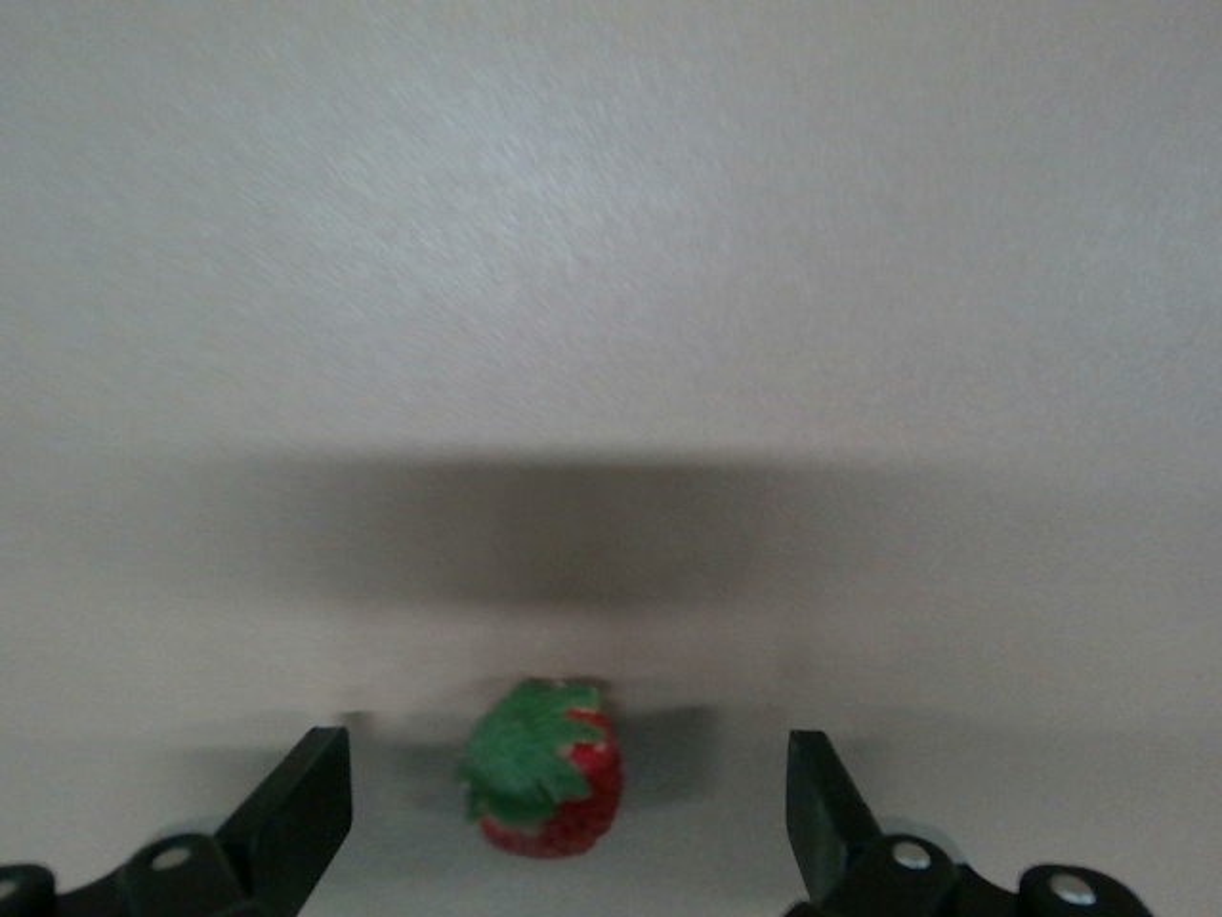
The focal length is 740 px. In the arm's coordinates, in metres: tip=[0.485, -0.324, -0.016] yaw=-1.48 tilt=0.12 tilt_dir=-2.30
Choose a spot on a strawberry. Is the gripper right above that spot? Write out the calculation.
Strawberry: pixel (541, 768)
Where the gripper would land: (570, 746)
Error right in the picture: about -0.005 m
Error up in the picture: about 0.012 m, after correcting for the viewing angle (in raw pixels, the point is below the landing spot)
Picture right, in the arm's axes = (cos(yaw), sin(yaw)) = (cos(-1.48), sin(-1.48)) = (0.091, -0.996)
Picture up, in the arm's axes = (-sin(yaw), cos(yaw)) = (0.996, 0.091)
Move = error right * picture right + error up * picture up = -0.005 * (0.091, -0.996) + 0.012 * (0.996, 0.091) = (0.011, 0.006) m
Target = tip + move = (0.485, -0.324) + (0.011, 0.006) = (0.496, -0.318) m
Distance to move = sqrt(0.011^2 + 0.006^2) = 0.013 m
Lined up (within 0.02 m)? 0.013 < 0.02, so yes
